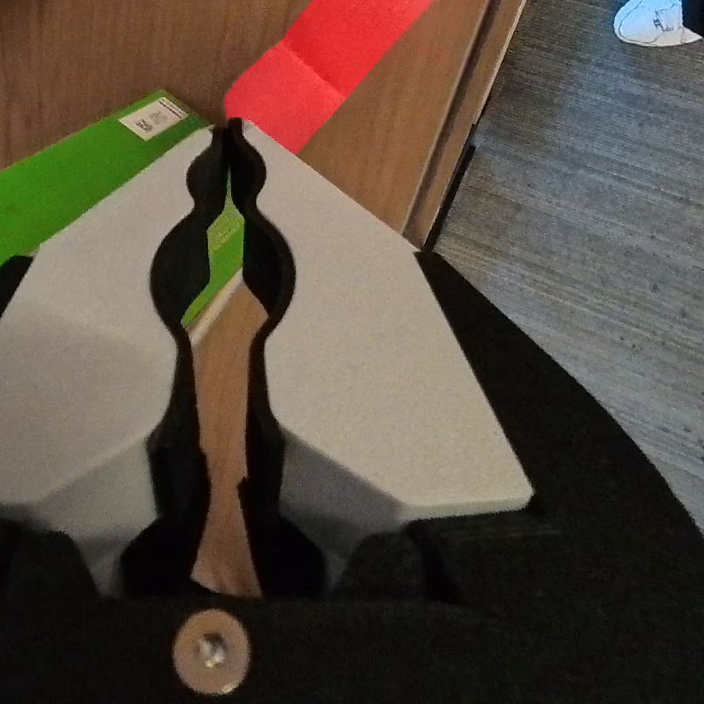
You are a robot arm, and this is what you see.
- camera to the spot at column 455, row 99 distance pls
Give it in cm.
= 27.1
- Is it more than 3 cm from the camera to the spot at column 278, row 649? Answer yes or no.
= yes
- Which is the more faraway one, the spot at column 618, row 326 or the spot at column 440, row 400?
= spot at column 618, row 326
